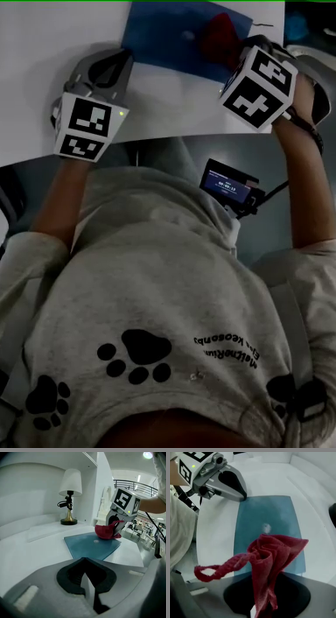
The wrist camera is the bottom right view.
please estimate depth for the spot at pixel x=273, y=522 Roughly 5.7 inches.
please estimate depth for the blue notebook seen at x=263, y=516 Roughly 6.1 inches.
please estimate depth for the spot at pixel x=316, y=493 Roughly 6.3 inches.
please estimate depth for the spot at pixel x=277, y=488 Roughly 7.6 inches.
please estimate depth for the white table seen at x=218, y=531 Roughly 6.9 inches.
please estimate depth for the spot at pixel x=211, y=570 Roughly 5.9 inches.
